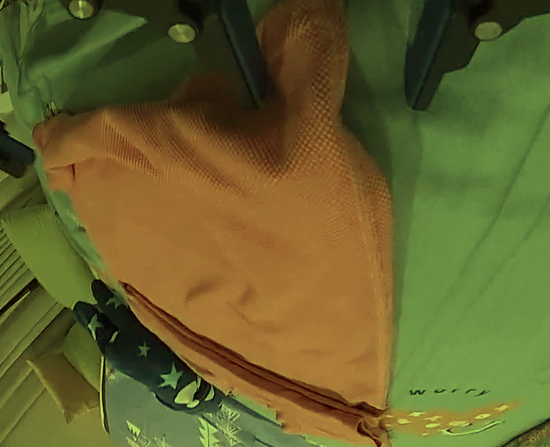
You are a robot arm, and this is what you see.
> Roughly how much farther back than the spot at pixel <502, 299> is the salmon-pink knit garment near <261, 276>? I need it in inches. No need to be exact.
2 in
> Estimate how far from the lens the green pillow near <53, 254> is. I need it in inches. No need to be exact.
47 in
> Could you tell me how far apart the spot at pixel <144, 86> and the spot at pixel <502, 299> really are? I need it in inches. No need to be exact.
9 in
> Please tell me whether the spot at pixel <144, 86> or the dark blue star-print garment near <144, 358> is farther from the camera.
the dark blue star-print garment near <144, 358>
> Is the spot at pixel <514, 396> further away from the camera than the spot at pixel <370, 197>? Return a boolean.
true
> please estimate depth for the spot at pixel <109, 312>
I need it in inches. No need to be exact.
24 in
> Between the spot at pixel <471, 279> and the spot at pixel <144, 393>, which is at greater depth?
the spot at pixel <144, 393>
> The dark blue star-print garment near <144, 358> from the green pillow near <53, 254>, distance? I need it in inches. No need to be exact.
35 in
